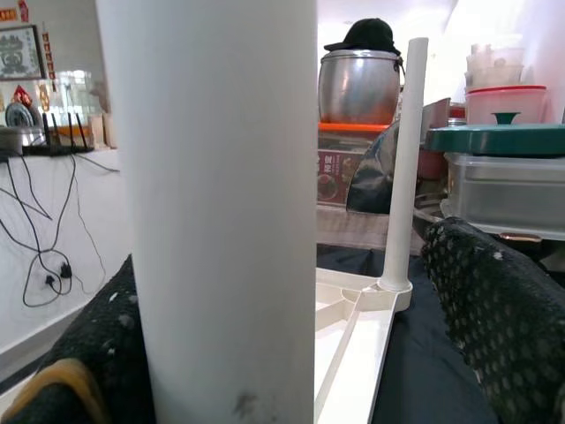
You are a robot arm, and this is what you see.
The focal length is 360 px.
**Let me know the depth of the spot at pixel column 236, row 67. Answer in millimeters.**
Along the camera's viewing axis, the spot at pixel column 236, row 67 is 52 millimeters out.

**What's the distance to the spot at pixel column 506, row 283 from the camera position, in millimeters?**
Looking through the camera, the spot at pixel column 506, row 283 is about 68 millimeters away.

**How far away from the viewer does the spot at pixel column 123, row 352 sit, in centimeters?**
Looking through the camera, the spot at pixel column 123, row 352 is about 5.6 centimeters away.

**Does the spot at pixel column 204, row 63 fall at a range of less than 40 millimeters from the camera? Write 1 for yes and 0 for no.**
0

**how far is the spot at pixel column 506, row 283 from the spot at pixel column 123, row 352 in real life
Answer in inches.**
The straight-line distance between the spot at pixel column 123, row 352 and the spot at pixel column 506, row 283 is 2.8 inches.

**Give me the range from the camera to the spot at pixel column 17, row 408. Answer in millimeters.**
The z-distance from the camera to the spot at pixel column 17, row 408 is 50 millimeters.

